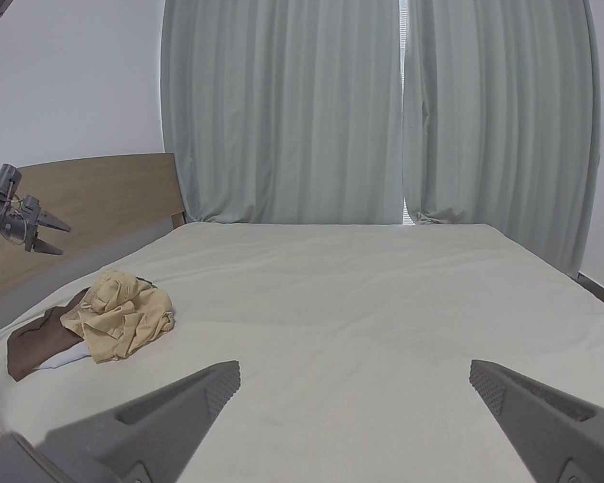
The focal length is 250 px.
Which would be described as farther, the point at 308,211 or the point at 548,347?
the point at 308,211

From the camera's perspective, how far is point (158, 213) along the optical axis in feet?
4.737

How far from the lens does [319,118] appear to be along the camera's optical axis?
51.00 inches

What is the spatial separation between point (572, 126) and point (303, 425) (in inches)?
76.68

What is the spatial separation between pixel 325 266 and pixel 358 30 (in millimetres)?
1275

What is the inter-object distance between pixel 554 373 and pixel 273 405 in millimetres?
519

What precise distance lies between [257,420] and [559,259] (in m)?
1.939

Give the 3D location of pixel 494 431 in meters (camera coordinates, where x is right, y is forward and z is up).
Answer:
(0.261, 0.233, -0.281)

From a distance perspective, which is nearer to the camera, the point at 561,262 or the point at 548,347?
the point at 548,347

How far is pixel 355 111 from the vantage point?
48.81 inches

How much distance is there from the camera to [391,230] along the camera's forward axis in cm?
125.3

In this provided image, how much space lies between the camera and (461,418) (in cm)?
27.4

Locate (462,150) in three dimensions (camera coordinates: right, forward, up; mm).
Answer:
(874, 1142, 517)

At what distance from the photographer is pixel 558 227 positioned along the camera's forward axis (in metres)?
1.059

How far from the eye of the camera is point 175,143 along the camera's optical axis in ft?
4.947

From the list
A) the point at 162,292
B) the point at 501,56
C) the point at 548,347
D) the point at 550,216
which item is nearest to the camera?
the point at 548,347

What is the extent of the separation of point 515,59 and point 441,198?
38.29 inches

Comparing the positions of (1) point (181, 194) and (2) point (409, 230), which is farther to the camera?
(1) point (181, 194)

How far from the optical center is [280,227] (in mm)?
1476

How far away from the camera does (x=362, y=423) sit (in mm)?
314

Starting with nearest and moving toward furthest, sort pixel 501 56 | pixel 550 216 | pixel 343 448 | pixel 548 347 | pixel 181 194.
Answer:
pixel 343 448 < pixel 548 347 < pixel 501 56 < pixel 550 216 < pixel 181 194

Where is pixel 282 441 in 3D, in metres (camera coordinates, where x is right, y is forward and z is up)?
(-0.040, 0.307, -0.288)

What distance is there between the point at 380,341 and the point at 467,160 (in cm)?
121.4
